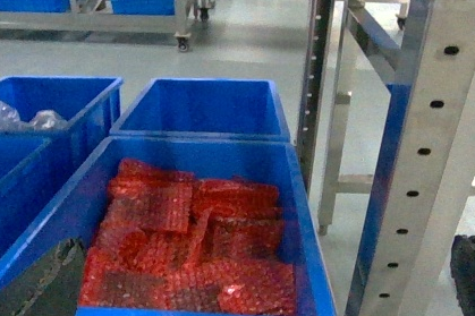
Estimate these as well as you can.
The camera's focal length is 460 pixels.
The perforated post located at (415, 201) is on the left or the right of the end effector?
right
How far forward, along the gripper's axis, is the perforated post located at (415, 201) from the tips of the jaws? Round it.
around 12 in
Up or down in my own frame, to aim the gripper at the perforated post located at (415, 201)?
down
